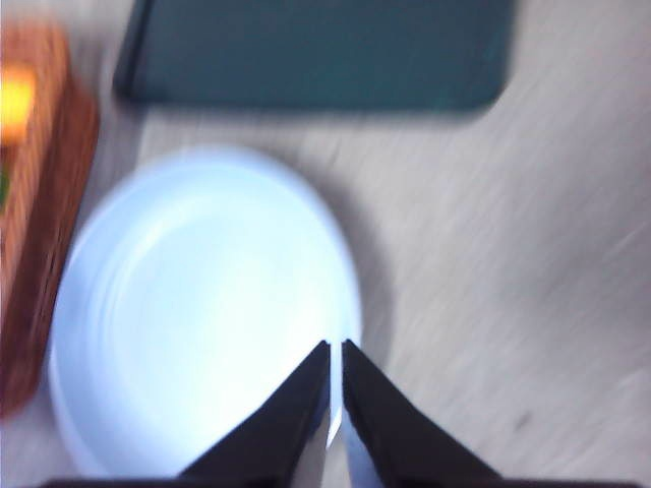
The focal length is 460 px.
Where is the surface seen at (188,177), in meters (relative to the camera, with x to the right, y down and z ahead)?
(-0.087, -0.039, 0.276)

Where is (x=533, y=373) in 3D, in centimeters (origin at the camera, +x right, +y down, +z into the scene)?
(8.8, 5.8, 20.4)

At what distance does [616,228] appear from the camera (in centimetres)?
20.3

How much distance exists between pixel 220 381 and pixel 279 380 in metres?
0.037

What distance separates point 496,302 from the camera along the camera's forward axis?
21.5 centimetres

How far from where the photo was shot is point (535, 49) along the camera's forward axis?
0.233 metres

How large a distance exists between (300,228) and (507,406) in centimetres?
13.7

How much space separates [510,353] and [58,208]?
0.941ft

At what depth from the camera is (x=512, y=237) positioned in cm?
21.8

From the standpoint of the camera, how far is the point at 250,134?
28.6cm

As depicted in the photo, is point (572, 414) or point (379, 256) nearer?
point (572, 414)

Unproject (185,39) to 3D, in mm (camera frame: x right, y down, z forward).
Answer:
(-102, -140, 319)

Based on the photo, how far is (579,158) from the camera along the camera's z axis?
0.215 m

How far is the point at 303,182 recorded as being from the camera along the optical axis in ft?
0.873

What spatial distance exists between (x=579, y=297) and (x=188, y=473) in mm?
188

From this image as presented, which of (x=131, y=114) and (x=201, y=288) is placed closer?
(x=201, y=288)

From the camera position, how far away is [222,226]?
28.2 cm

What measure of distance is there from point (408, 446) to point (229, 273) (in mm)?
214

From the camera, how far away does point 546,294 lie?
0.684ft

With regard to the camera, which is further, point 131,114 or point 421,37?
point 131,114

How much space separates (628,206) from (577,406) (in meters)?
0.089

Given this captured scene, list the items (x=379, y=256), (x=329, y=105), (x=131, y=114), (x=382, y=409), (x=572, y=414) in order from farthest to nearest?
(x=131, y=114) → (x=329, y=105) → (x=379, y=256) → (x=572, y=414) → (x=382, y=409)

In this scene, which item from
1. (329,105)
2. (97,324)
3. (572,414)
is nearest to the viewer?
(572,414)
